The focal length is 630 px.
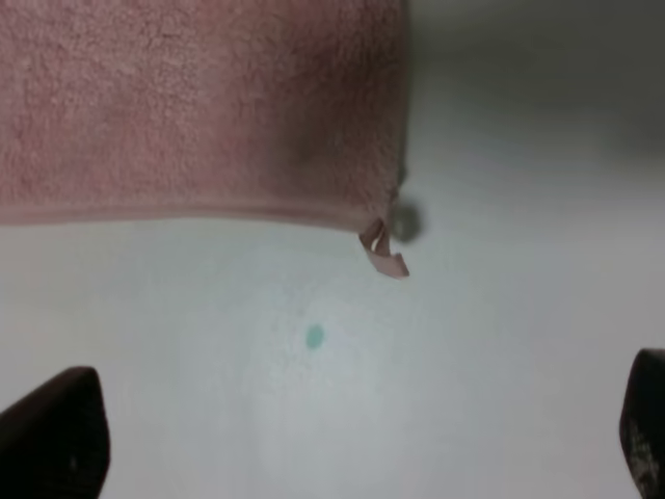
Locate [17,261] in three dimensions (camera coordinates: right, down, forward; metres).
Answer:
(-0.110, 0.005, 0.223)

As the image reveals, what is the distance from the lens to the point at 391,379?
0.215m

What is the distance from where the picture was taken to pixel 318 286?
0.211m

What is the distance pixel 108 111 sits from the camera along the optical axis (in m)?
0.200

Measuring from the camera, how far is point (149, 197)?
20.7 cm

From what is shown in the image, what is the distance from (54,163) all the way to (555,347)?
0.173 metres

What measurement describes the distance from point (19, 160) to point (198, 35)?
7.3 centimetres

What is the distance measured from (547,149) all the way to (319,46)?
7.5cm

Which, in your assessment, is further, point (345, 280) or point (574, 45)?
point (345, 280)

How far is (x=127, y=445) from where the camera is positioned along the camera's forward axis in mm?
234

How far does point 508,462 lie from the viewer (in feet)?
0.711

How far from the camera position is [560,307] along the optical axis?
0.663ft

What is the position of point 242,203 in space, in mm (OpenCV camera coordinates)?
(-29, -14, 205)

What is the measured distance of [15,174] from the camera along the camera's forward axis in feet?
0.691

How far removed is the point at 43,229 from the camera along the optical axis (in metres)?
0.219

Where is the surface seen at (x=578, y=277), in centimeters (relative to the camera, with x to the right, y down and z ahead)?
(7.7, 1.0, 19.9)

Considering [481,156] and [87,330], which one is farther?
[87,330]

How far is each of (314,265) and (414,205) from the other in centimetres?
3.8

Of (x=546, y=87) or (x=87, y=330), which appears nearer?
(x=546, y=87)

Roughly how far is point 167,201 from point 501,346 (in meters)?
0.119

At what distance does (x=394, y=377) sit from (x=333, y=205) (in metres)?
0.064
